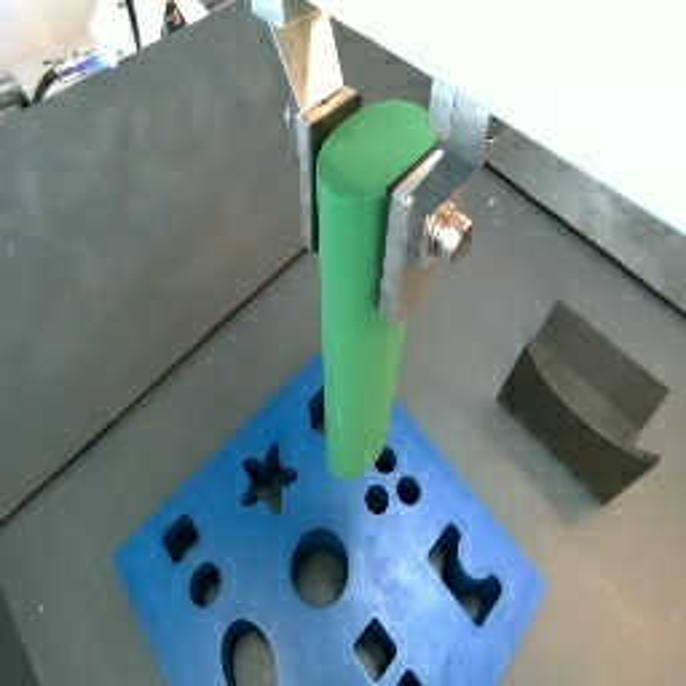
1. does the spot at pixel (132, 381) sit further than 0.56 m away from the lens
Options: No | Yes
No
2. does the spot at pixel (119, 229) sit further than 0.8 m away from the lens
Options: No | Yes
No
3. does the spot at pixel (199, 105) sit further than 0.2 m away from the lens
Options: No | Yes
Yes
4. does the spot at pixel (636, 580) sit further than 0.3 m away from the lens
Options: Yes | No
Yes
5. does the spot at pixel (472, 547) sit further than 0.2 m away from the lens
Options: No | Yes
Yes
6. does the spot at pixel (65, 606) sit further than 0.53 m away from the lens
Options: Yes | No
No
